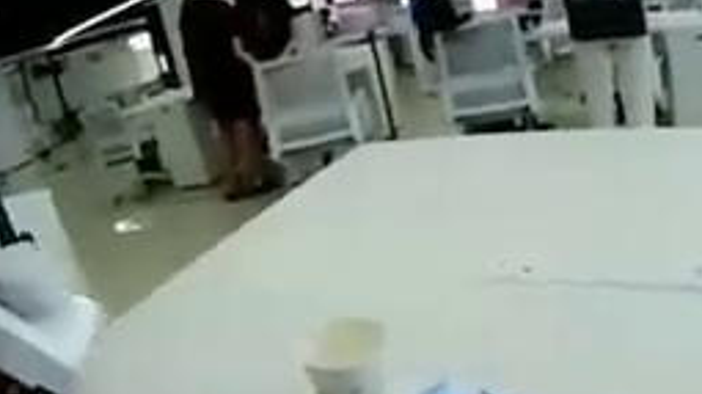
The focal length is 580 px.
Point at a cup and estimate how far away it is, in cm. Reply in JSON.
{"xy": [348, 348], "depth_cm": 45.1}
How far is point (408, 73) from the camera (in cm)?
506.9
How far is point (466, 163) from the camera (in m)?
1.02
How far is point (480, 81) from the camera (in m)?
2.73
